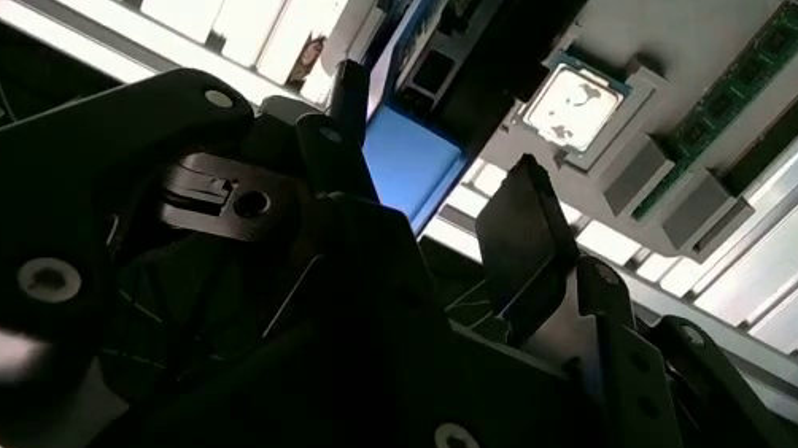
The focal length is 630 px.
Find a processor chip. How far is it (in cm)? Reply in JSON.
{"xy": [576, 104], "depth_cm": 26.8}
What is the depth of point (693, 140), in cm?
26.7
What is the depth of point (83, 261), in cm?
6.8
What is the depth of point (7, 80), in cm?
117.9
